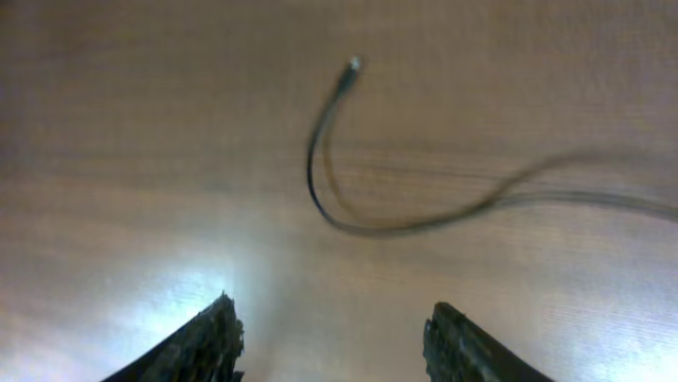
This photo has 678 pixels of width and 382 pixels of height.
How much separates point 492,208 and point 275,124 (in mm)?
202

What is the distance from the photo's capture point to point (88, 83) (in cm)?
41.8

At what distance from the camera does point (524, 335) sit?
26.1cm

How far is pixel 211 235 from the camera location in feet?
1.20

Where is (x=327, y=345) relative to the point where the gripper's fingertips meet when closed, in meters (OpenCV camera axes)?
(-0.007, 0.112, 0.229)

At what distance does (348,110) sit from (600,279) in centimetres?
22.8

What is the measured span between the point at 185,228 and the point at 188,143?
0.09 m

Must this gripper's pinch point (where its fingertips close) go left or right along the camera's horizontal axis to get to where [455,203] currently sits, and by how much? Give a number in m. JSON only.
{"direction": "right", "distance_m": 0.095}

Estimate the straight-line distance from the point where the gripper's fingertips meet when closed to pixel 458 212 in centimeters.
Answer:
20.3

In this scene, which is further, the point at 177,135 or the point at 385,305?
the point at 177,135

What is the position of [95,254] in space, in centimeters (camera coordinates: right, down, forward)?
(-30.6, 8.2, 43.5)

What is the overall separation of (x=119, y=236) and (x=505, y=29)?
1.503 ft

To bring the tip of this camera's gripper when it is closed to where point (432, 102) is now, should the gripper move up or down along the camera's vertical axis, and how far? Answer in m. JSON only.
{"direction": "up", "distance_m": 0.104}

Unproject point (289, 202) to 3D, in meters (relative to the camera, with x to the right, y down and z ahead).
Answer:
(-0.044, 0.012, 0.327)

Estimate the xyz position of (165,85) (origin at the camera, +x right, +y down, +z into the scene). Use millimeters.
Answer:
(-186, -114, 373)

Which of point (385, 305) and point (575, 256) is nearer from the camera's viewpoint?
point (575, 256)

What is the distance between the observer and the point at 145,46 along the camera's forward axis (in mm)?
379

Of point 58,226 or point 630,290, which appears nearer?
point 630,290

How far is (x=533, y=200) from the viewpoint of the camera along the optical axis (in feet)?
0.83

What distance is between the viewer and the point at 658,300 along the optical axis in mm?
230

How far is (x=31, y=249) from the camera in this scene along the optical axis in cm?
48.6

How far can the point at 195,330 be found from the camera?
0.07 m

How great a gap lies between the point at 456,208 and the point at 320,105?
146mm

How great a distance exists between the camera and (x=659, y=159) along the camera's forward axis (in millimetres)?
224

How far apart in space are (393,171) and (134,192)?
30.8 cm

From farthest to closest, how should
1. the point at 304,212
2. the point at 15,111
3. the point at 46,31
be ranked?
the point at 15,111
the point at 46,31
the point at 304,212

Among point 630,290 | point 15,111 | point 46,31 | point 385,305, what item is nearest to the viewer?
point 630,290
